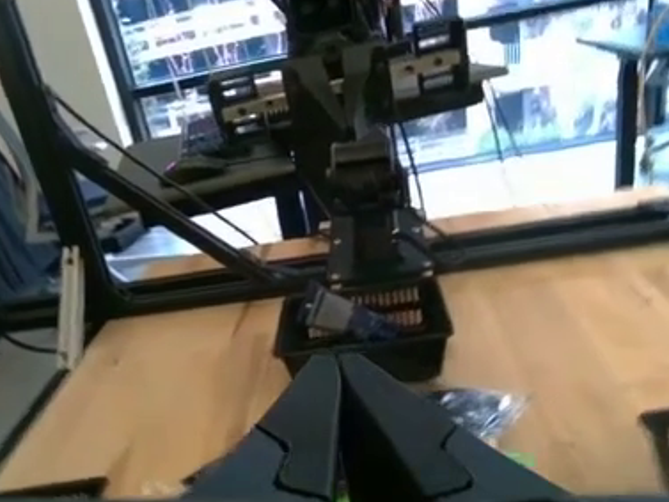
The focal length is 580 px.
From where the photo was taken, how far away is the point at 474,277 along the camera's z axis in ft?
2.22

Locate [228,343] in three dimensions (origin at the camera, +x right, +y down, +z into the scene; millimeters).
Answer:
(-120, 103, 631)

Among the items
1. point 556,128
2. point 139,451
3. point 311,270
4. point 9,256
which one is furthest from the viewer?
point 556,128

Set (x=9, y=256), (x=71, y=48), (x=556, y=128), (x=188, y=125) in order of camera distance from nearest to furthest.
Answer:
(x=188, y=125)
(x=9, y=256)
(x=71, y=48)
(x=556, y=128)

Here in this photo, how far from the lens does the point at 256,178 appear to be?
102.5cm

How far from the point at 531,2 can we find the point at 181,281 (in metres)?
3.18

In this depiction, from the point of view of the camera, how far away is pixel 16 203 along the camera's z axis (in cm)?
302.6

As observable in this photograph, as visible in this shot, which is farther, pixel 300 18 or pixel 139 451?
pixel 139 451

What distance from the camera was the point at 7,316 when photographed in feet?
2.49

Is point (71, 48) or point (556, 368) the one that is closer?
point (556, 368)

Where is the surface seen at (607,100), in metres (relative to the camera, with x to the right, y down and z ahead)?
(1.544, -0.854, 3.422)

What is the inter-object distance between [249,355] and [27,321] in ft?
1.18

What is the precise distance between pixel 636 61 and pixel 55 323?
2.18 m

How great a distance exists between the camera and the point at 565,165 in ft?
10.82

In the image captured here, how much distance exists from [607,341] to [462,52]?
0.29m

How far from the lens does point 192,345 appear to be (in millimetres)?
639

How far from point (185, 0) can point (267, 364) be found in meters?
3.32

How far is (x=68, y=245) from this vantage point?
2.257ft

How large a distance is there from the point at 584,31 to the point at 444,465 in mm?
3746

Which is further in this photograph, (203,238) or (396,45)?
(203,238)

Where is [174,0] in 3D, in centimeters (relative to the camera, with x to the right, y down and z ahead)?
(-95.0, -147.8, 338.0)

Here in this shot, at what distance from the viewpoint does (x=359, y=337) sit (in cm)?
54.9

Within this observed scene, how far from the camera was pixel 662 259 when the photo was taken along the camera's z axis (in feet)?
2.11
